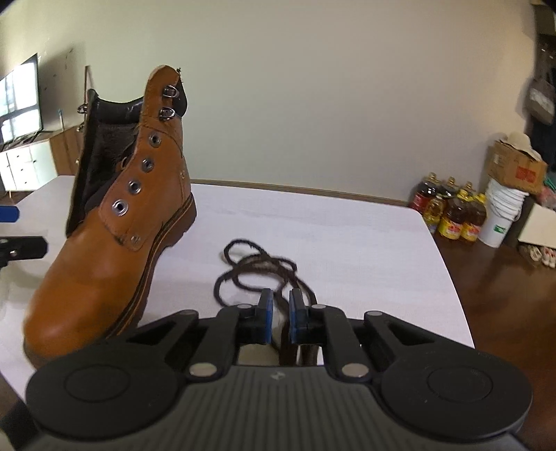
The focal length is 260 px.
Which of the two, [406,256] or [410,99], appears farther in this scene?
[410,99]

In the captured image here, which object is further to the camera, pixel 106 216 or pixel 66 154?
pixel 66 154

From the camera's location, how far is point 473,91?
3.640 ft

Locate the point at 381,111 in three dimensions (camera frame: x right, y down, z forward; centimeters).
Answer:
(61.9, -75.4, 134.1)

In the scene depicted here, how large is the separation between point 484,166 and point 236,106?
177.9cm

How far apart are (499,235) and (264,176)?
1.757m

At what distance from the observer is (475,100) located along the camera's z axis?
1.140 metres

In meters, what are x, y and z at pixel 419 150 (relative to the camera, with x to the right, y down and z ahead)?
(0.914, -0.566, 1.436)

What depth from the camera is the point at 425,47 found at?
1.036 m

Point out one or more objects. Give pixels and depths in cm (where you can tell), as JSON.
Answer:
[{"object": "white bucket", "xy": [500, 215], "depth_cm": 127.8}, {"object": "dark brown lace", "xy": [241, 270]}, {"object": "TV", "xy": [19, 100]}, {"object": "white table", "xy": [347, 235], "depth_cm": 30.0}, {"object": "cardboard box", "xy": [514, 167]}, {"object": "tan leather boot", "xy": [104, 260], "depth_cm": 15.0}]

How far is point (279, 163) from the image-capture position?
164.3 centimetres

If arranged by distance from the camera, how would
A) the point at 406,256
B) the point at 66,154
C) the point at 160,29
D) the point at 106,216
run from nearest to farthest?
the point at 106,216, the point at 406,256, the point at 160,29, the point at 66,154

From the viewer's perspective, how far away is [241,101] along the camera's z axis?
4.657 feet

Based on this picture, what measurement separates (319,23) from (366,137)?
0.767 meters

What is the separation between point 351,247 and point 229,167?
1.558 meters

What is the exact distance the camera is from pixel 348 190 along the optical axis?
169.2 cm

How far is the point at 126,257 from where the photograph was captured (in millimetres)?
167

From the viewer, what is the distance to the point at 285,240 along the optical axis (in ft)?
0.952
